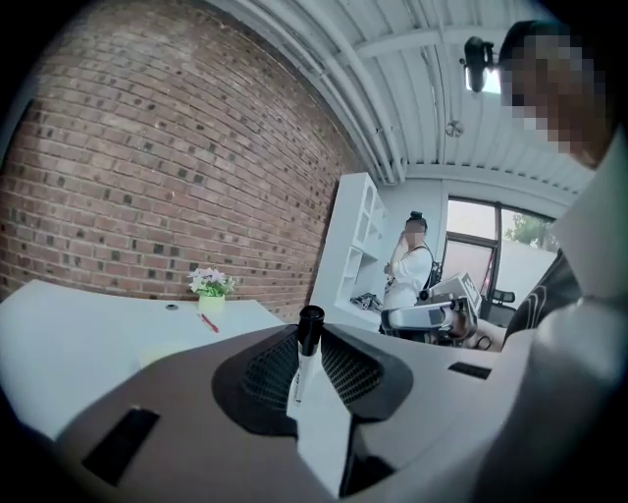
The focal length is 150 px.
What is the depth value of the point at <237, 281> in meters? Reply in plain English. That's 0.80 meters.
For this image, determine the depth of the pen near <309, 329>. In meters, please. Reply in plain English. Close to 0.10 meters.
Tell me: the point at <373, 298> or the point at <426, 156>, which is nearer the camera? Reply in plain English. The point at <373, 298>, by the look of it.
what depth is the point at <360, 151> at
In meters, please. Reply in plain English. 1.69 meters.
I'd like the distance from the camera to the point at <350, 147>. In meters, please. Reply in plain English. Around 1.51 meters.
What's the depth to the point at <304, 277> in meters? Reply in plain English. Maybe 1.28 meters.
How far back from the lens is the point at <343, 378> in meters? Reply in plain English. Around 0.08 meters.
